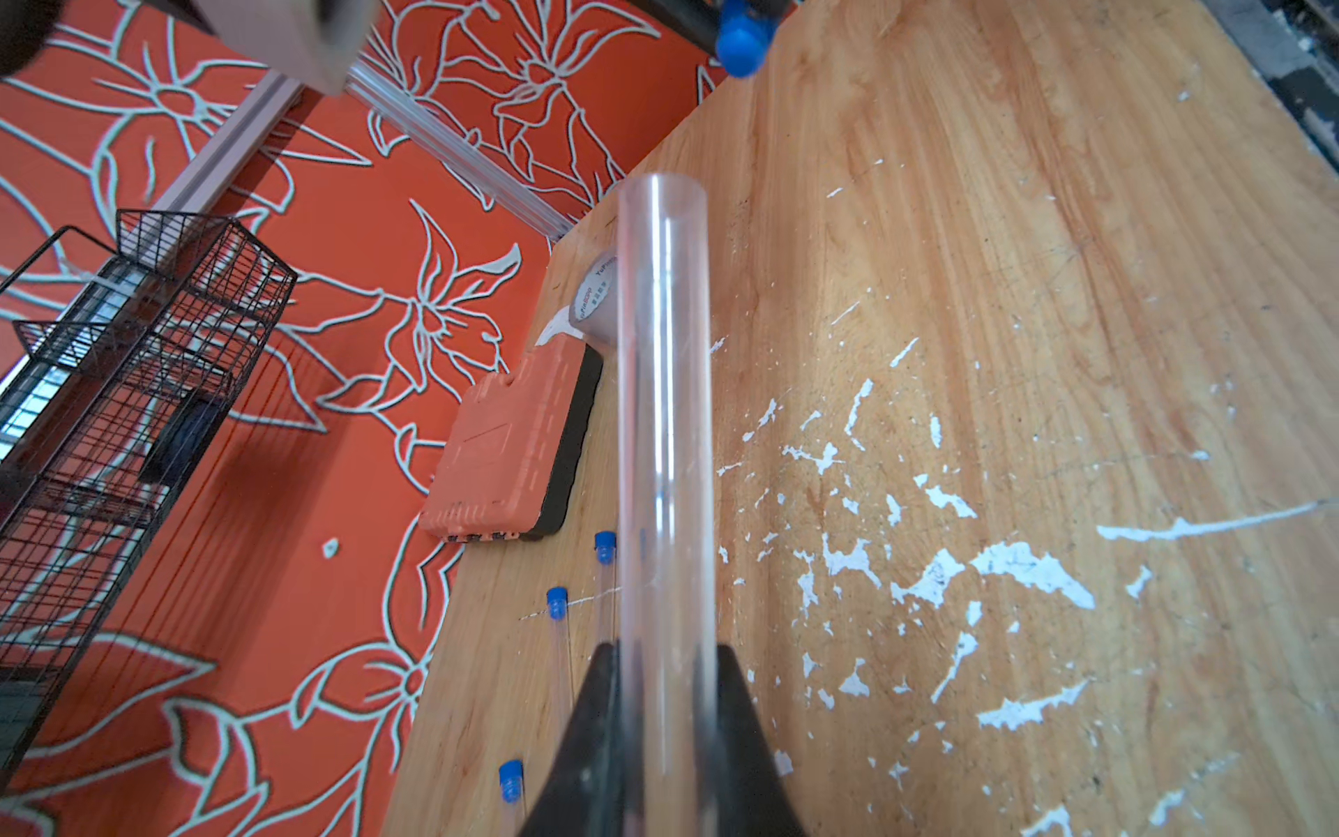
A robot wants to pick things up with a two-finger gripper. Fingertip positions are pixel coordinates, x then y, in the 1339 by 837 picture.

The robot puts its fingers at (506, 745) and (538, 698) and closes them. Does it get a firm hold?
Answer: No

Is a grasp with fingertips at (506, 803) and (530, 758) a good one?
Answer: Yes

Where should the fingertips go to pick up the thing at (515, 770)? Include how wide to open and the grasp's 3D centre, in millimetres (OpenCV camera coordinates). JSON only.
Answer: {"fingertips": [[515, 831], [521, 734]], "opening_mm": 55, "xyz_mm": [-117, 258, 344]}

